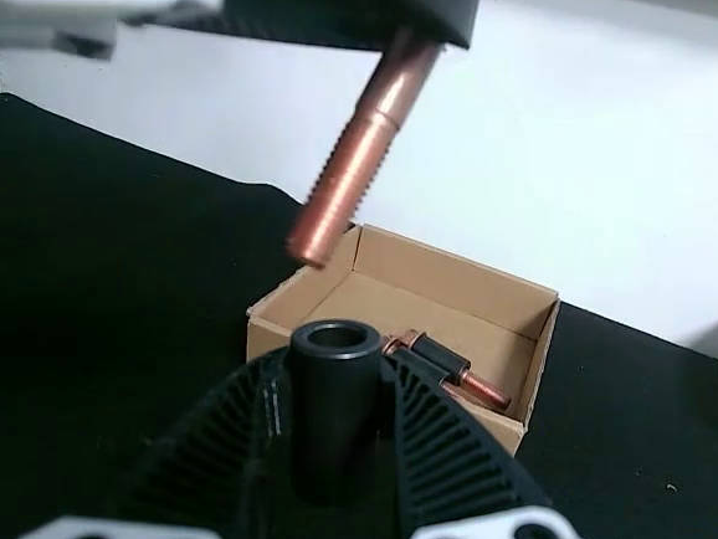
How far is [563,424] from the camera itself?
1.103ft

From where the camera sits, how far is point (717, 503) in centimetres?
30.2

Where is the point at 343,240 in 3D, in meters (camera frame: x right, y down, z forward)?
(-0.011, -0.020, 0.383)

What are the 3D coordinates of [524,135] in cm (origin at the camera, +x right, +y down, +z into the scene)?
(11.9, -9.6, 40.9)

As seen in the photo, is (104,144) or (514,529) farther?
(104,144)

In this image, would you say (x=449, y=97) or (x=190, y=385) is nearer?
(x=190, y=385)

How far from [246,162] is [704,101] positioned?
35.4cm

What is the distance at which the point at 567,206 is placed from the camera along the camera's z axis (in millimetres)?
417

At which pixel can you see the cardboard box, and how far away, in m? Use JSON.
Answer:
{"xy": [449, 283], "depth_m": 0.399}

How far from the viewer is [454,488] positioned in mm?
89

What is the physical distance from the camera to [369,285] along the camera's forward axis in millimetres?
415

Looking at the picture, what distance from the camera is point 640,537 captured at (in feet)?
0.906

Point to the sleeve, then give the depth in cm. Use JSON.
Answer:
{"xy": [333, 407], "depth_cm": 11.8}

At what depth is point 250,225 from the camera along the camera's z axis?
1.544 feet

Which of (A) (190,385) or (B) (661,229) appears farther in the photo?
(B) (661,229)

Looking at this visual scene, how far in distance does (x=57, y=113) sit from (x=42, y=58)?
5.3 cm

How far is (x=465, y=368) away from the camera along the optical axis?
1.078 ft

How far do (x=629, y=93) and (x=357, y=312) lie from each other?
0.229 m

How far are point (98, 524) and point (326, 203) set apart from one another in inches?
2.56
